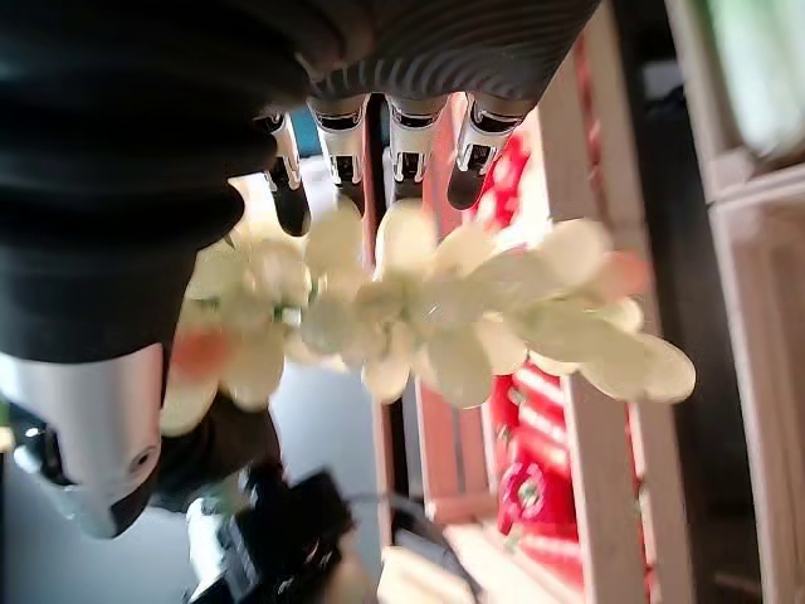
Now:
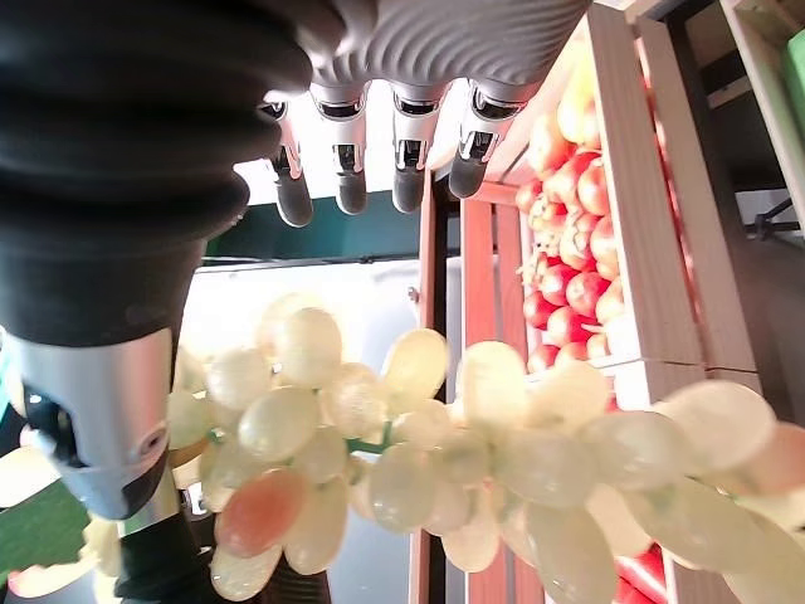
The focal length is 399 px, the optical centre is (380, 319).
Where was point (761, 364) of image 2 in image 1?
[653, 211]
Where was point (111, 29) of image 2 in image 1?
on the gripper
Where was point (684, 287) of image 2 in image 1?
[593, 145]
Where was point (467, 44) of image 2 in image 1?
moved
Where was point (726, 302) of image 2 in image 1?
[628, 157]
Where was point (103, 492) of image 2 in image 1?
on the gripper
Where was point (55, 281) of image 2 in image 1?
on the gripper
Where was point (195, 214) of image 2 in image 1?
on the gripper
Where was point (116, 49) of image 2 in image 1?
on the gripper
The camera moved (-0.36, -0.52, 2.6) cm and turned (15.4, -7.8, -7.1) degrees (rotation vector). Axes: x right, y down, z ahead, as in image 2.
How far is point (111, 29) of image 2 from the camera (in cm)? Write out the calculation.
In image 1: it moves with the camera, so can't triangulate
Estimated depth ≈ 4.3 cm
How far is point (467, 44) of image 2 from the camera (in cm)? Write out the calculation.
In image 1: it moved, so can't triangulate
Estimated depth ≈ 7.3 cm
